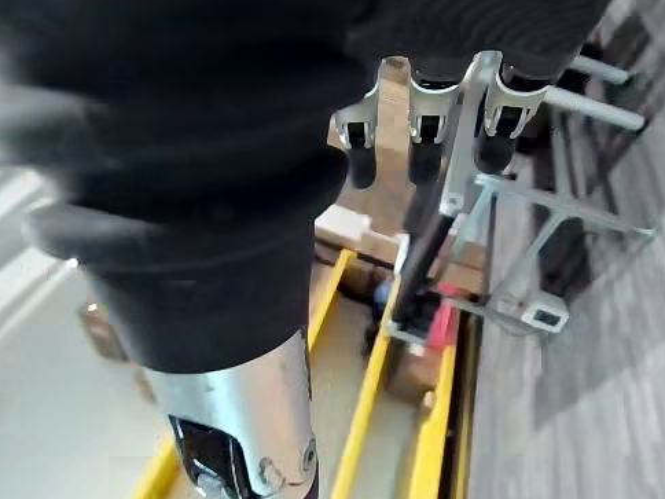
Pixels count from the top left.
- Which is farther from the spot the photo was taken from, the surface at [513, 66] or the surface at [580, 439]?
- The surface at [580, 439] is farther.
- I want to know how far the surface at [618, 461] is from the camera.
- Depth: 1.003 metres.
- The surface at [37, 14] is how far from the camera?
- The camera is 0.046 metres from the surface at [37, 14].
